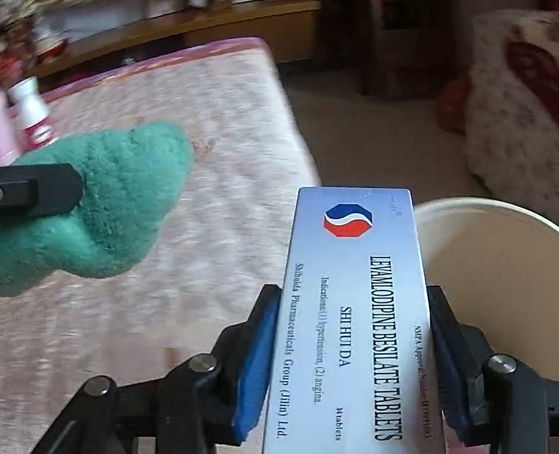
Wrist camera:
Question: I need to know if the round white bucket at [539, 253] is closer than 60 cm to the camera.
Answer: Yes

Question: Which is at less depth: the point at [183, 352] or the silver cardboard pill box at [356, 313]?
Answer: The silver cardboard pill box at [356, 313]

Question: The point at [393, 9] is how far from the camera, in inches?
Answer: 48.2 in

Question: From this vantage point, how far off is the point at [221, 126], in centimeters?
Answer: 42.6 cm

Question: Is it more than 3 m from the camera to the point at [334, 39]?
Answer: No

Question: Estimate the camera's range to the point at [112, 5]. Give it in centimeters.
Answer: 139.4 cm

